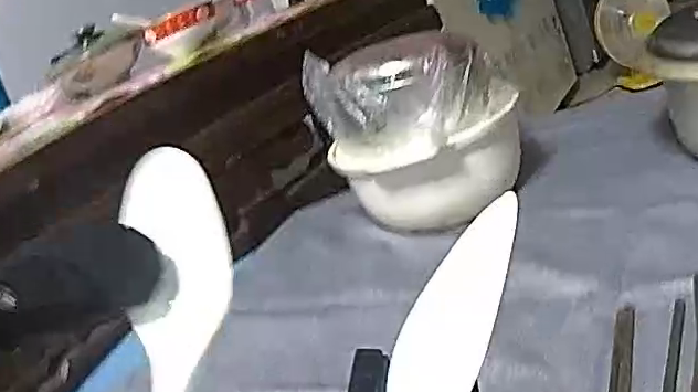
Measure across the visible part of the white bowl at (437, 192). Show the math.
Actual size ≈ 14.7 cm
Edge pixels: (357, 196), (520, 150)
Size in the image = √((520 − 357)² + (196 − 150)²) = 169 px
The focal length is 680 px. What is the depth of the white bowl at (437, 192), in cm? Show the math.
Depth = focal length × actual size ÷ size in the image = 680 × 14.7 ÷ 169 = 59.1 cm
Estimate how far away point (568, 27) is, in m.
2.826
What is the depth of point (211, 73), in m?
0.689
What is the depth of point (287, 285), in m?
0.586
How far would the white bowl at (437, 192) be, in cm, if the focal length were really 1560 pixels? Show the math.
Depth = focal length × actual size ÷ size in the image = 1560 × 14.7 ÷ 169 = 135.7 cm
